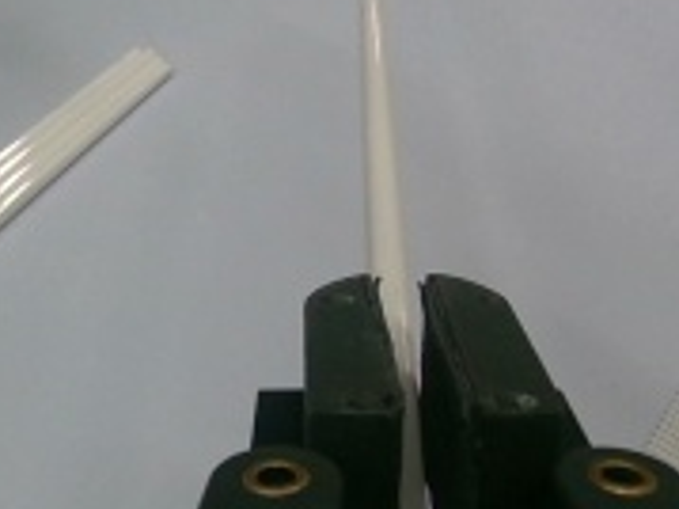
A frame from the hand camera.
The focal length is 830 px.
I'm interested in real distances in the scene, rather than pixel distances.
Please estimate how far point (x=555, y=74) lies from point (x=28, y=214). roughly 15.3 centimeters
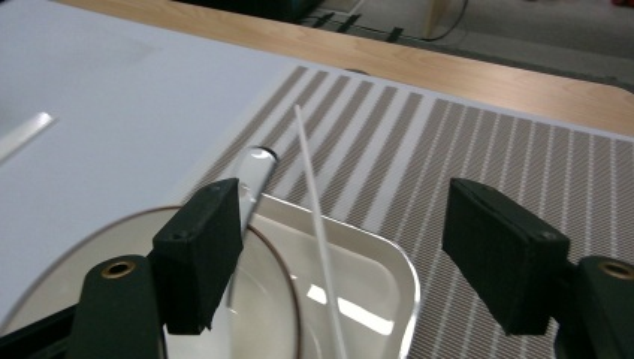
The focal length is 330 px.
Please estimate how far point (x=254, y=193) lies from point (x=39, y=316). roughly 9.9 centimeters
